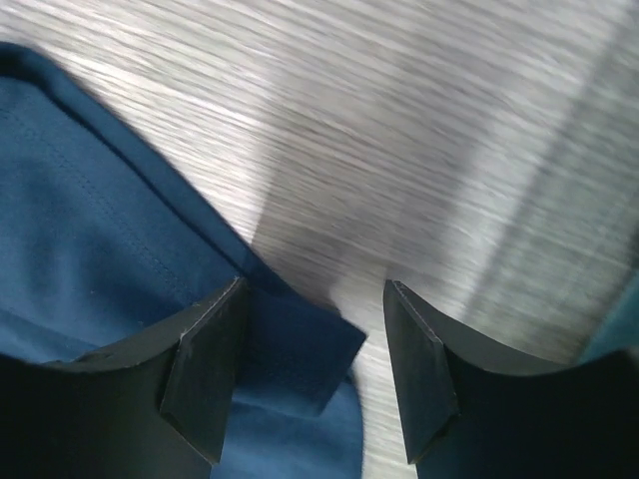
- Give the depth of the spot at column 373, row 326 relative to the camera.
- ~16.4cm
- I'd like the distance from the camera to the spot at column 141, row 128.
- ~14.2cm
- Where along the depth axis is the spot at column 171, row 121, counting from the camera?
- ~14.1cm
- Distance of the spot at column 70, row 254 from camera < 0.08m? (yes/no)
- No
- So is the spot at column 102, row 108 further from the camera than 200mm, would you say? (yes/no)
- No
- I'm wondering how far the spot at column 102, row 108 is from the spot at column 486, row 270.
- ~15.6cm
